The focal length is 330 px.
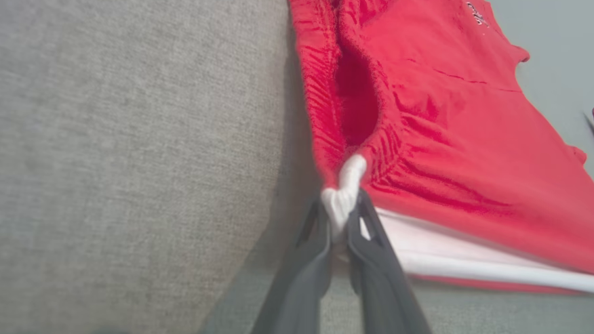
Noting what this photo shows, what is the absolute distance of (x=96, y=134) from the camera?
0.375 ft

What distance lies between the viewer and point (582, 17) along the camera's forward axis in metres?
0.740

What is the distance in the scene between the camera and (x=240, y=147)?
0.448ft

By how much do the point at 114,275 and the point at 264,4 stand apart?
0.134 meters

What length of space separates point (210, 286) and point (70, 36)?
0.095 meters

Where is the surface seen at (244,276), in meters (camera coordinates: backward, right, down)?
(-0.124, -0.019, 0.040)

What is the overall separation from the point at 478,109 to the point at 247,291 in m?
0.198

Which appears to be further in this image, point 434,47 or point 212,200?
point 434,47

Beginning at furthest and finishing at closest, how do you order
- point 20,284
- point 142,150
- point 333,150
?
point 333,150, point 142,150, point 20,284

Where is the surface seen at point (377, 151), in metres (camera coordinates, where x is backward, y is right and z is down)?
(-0.141, 0.035, -0.007)

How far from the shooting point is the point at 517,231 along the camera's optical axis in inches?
7.49

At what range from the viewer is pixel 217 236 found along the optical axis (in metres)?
0.123

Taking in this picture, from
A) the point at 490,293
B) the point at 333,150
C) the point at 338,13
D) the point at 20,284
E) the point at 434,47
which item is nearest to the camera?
the point at 20,284

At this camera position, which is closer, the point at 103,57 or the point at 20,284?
the point at 20,284

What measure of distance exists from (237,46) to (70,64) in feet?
0.201

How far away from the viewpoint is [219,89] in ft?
0.458

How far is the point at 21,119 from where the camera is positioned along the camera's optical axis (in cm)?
10.6

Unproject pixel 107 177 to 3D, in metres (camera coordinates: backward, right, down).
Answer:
(-0.112, -0.059, 0.003)

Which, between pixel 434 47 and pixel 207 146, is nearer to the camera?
pixel 207 146

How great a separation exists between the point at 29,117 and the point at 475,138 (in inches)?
8.65

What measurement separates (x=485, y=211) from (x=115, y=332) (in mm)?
182

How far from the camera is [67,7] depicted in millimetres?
122

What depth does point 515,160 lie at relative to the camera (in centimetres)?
22.3
